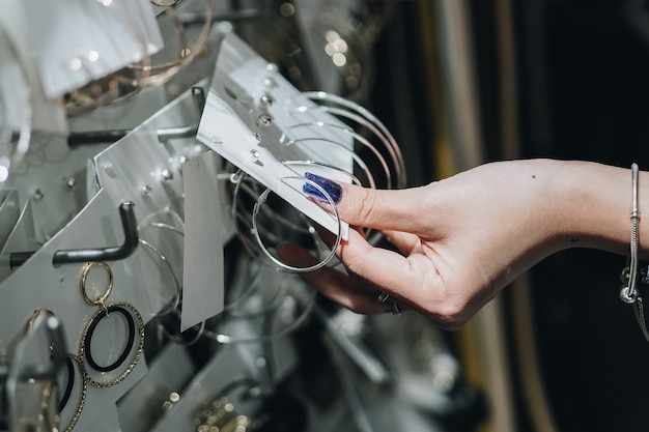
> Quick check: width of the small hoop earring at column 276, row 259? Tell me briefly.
I'd put it at 49 mm.
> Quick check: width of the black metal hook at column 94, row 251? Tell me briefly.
I'd put it at 6 mm.
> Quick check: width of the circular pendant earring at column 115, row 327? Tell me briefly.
I'd put it at 32 mm.
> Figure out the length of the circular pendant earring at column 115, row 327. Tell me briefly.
It's 62 mm long.
